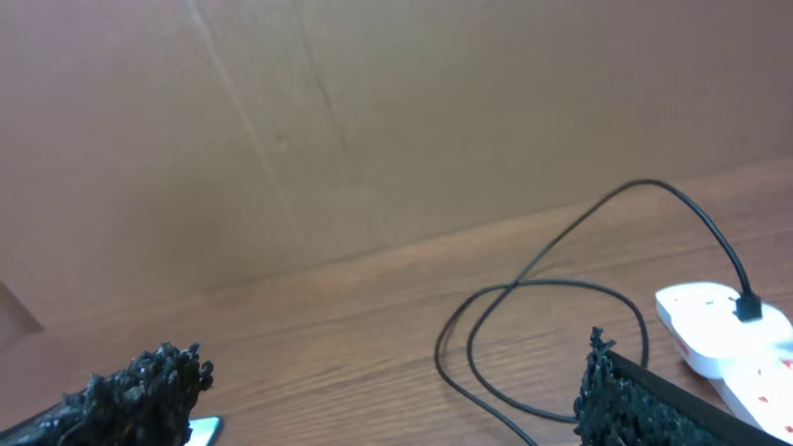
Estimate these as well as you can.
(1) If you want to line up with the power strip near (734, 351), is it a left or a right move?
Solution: Right, I think.
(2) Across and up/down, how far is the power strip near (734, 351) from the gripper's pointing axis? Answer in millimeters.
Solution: Move the gripper 245 millimeters to the right and 134 millimeters down.
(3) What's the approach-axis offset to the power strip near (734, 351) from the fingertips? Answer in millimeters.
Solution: Something like 153 millimeters.
